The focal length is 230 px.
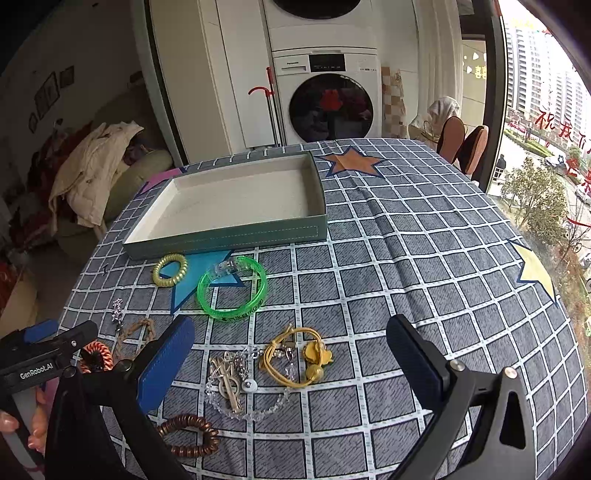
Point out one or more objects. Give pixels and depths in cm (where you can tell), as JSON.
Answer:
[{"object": "clear bead bracelet", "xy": [255, 416]}, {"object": "green bangle", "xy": [232, 288]}, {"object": "brown coil tie", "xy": [188, 436]}, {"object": "empty teal tray", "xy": [229, 240], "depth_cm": 26.6}, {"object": "yellow cord bracelet", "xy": [296, 356]}, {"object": "yellow coil tie", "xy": [170, 270]}]

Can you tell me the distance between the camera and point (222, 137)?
100.7 centimetres

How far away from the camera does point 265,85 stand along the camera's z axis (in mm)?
1046

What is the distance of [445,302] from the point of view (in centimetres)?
18.1

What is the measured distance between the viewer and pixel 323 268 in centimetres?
23.6

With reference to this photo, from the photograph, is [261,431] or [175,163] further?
[175,163]

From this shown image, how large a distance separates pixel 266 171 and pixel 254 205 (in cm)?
11.6

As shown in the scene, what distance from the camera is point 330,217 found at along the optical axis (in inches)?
11.64

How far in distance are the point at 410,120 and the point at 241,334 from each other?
160.7cm

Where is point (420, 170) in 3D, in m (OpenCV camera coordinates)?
(0.260, -0.162, 0.374)

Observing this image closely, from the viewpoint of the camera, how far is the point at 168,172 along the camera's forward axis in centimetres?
54.0

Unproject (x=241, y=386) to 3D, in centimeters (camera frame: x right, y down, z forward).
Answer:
(-3.9, 10.9, 15.8)

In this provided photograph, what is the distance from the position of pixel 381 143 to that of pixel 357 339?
0.483 metres

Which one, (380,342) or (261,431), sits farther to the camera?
(380,342)

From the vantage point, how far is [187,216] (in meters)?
0.344

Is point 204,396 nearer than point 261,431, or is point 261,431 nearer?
point 261,431

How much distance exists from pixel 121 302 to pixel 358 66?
1.415m

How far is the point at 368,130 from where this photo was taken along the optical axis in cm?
118.0
